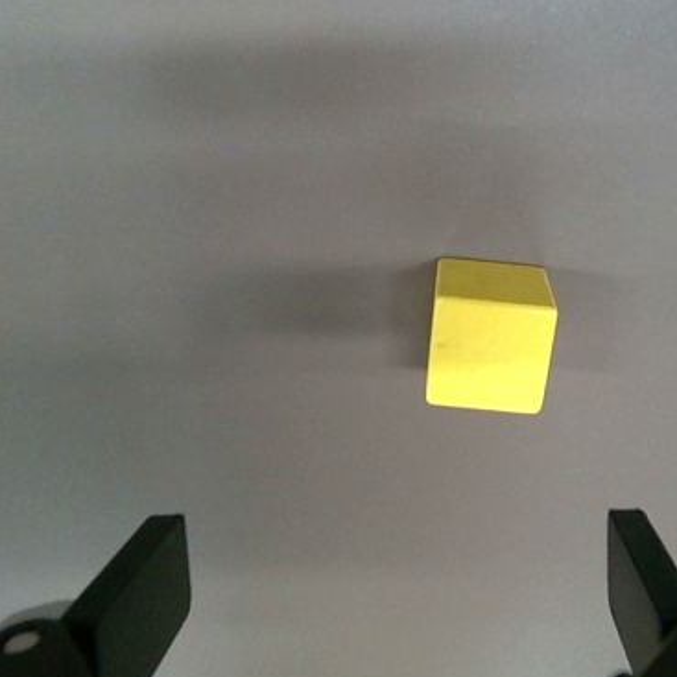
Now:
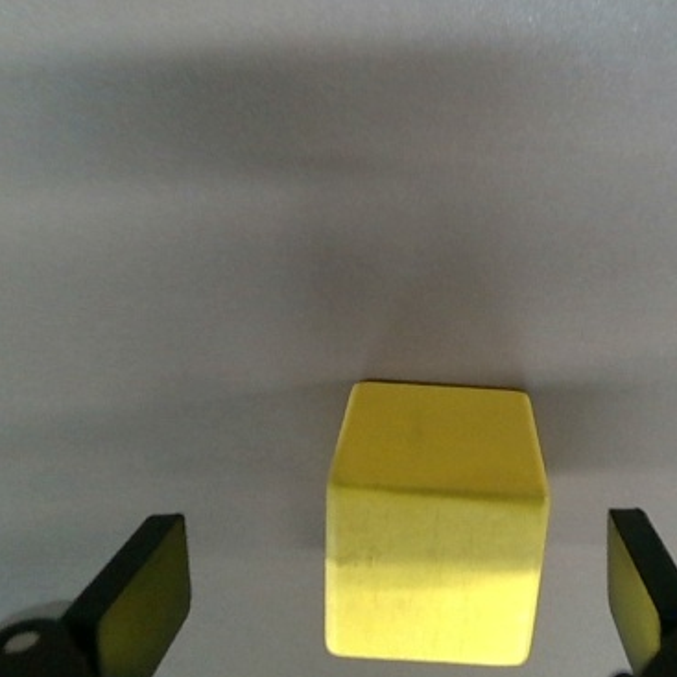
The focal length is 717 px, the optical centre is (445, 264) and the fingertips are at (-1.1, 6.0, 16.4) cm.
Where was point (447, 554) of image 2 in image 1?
[499, 343]
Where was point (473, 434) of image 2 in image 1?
[513, 284]
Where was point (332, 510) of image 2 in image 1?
[437, 311]
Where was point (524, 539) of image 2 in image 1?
[543, 334]
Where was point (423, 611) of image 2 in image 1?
[483, 377]
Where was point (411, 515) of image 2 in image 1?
[481, 318]
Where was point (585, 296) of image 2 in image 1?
[582, 211]
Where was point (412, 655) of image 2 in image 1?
[474, 405]
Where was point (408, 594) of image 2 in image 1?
[475, 366]
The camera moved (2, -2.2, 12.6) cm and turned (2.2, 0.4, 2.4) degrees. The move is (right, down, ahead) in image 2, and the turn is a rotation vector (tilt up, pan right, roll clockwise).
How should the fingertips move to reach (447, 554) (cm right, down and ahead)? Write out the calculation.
Match in image 1: (499, 343)
Lens distortion: small
Corrected for the turn = (499, 343) rotated by (-2.2, -0.4, -2.4) degrees = (498, 369)
Disparity in y = 369 - 554 = -185 px
Pixels from centre = 369 - 264 = 105 px
Depth = (focal length × move down - pixels from centre × move ahead) / disparity = (717 × (-2.2) - 105 × 12.6) / (-185) = (-1577.4 - 1323) / (-185) = -2900.4 / (-185) = 15.7 cm
Right of the camera = (x - centre x) × depth / focal length = (447 - 445) × 15.7 / 717 = 0.0 cm
Down from the camera = (y - centre y) × depth / focal length = (554 - 264) × 15.7 / 717 = 6.4 cm
Offset = (right, down, depth) - fingertips = (0.0, 6.4, 15.7) - (-1.1, 6.0, 16.4) = (1.1, 0.4, -0.7) cm
Would the fingertips close on that exact spot? yes
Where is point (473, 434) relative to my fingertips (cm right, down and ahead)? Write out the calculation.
Match in image 1: (513, 284)
Lens distortion: small
Corrected for the turn = (513, 284) rotated by (-2.2, -0.4, -2.4) degrees = (509, 309)
Disparity in y = 309 - 434 = -125 px
Pixels from centre = 309 - 264 = 45 px
Depth = (focal length × move down - pixels from centre × move ahead) / disparity = (717 × (-2.2) - 45 × 12.6) / (-125) = (-1577.4 - 567) / (-125) = -2144.4 / (-125) = 17.2 cm
Right of the camera = (x - centre x) × depth / focal length = (473 - 445) × 17.2 / 717 = 0.7 cm
Down from the camera = (y - centre y) × depth / focal length = (434 - 264) × 17.2 / 717 = 4.1 cm
Offset = (right, down, depth) - fingertips = (0.7, 4.1, 17.2) - (-1.1, 6.0, 16.4) = (1.8, -1.9, 0.8) cm
Would the fingertips close on that exact spot? maybe
